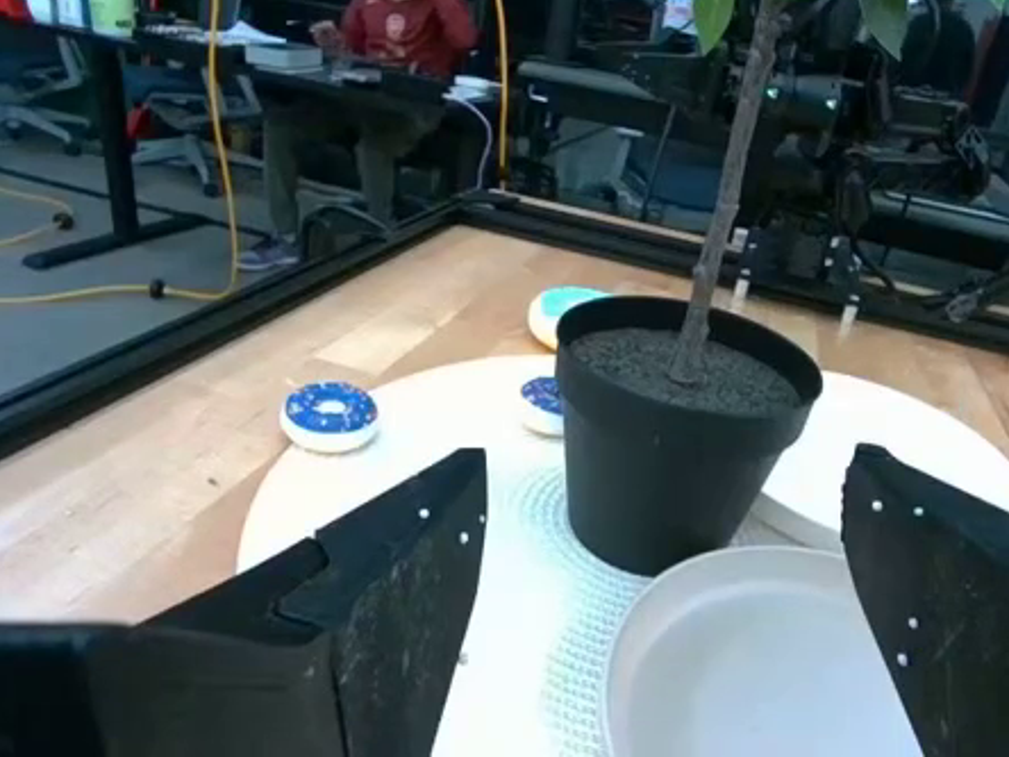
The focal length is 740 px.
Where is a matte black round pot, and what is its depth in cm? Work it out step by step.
Pixel: (669, 462)
Endpoints: (564, 435), (798, 435)
Apparent span = 798 − 564 = 234 px
Real span ≈ 10.2 cm
Depth = focal length × real span ÷ apparent span = 740 × 10.2 ÷ 234 = 32.3 cm
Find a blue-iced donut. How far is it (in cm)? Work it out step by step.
Pixel: (330, 412)
Endpoints: (280, 417), (376, 417)
Apparent span = 376 − 280 = 96 px
Real span ≈ 4.7 cm
Depth = focal length × real span ÷ apparent span = 740 × 4.7 ÷ 96 = 36.2 cm
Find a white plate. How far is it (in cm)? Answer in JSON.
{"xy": [748, 674], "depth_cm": 29.4}
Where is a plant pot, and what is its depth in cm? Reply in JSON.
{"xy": [37, 3], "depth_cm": 211.6}
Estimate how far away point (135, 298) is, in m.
2.276
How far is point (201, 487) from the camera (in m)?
0.347
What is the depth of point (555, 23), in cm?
116.0
